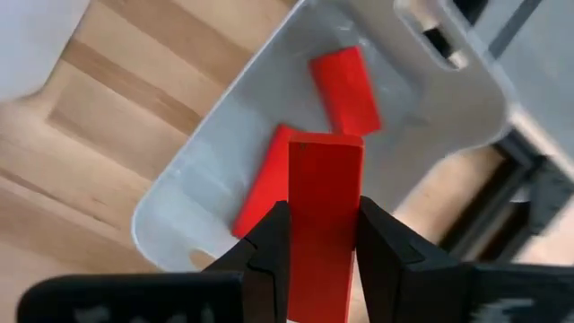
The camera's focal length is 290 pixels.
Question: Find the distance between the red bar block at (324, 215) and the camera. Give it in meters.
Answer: Approximately 0.095 meters

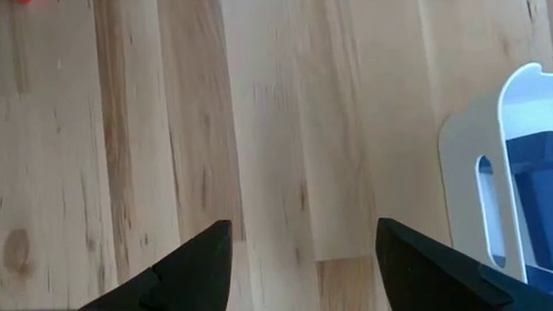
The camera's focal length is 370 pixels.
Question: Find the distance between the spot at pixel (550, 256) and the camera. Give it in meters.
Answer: Approximately 0.232 meters

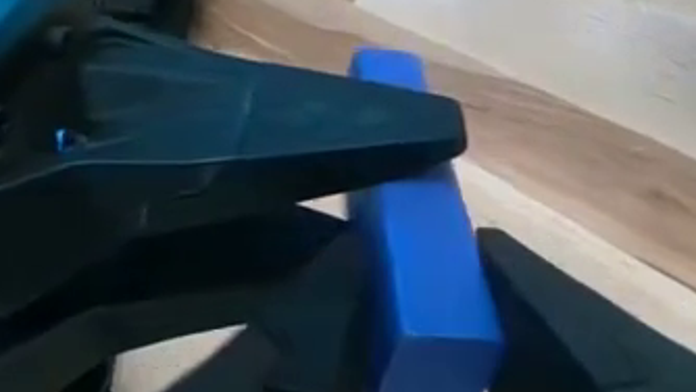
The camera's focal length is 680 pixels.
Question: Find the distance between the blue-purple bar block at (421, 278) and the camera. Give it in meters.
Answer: Approximately 0.093 meters

